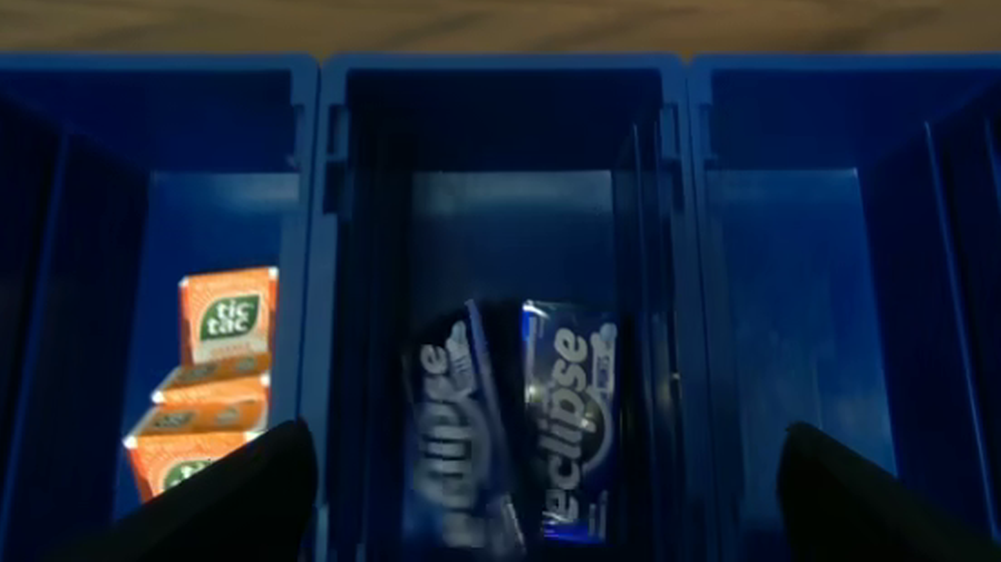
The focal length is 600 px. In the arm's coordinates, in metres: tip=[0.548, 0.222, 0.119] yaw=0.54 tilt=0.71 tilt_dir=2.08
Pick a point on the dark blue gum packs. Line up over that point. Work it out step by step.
Dark blue gum packs: at (568, 388)
Spot straight below the gripper: (548, 397)
Error right in the image ≈ 0.007 m
Error up in the image ≈ 0.003 m
Image right, in the arm's axes = (cos(yaw), sin(yaw)) = (cos(0.54), sin(0.54)) = (0.858, 0.514)
Image up, in the arm's axes = (-sin(yaw), cos(yaw)) = (-0.514, 0.858)
Move = error right × image right + error up × image up = 0.007 × (0.858, 0.514) + 0.003 × (-0.514, 0.858) = (0.004, 0.006) m
Target = tip + move = (0.548, 0.222) + (0.004, 0.006) = (0.552, 0.228) m
Length of the move = √(0.004² + 0.006²) = 0.007 m
Lined up already (within 0.02 m)? 0.007 < 0.02, so yes
